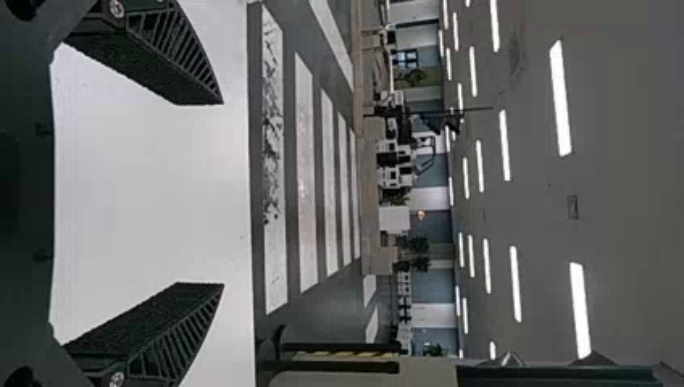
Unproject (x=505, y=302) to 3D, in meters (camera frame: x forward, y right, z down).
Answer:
(6.690, 3.035, 2.122)

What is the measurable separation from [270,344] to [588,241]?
10.187ft

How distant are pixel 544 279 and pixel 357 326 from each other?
287.2 cm

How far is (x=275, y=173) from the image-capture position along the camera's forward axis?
2663 mm

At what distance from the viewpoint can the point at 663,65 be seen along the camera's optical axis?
2.303 m

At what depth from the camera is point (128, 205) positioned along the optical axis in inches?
13.90

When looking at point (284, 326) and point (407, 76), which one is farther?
point (407, 76)

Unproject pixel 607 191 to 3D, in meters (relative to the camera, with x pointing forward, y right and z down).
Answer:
(3.015, 2.256, -0.008)

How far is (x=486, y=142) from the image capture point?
773.5 centimetres

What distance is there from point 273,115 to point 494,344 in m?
7.509

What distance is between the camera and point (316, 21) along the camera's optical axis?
4.199 meters

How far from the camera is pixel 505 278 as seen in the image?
6616 mm

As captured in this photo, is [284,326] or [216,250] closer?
[216,250]

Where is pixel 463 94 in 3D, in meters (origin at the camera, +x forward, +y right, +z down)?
(10.163, 3.380, -2.844)

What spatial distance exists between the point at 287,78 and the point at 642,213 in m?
2.988

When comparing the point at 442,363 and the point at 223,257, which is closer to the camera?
the point at 223,257

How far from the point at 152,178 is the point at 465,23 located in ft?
33.848

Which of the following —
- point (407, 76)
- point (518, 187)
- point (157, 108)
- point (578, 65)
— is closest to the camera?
point (157, 108)

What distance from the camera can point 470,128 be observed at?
374.06 inches

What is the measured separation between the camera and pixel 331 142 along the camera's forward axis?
4.626m

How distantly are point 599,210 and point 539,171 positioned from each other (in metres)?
1.559

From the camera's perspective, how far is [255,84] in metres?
2.420

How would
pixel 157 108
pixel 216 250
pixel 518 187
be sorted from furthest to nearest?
pixel 518 187 > pixel 216 250 > pixel 157 108
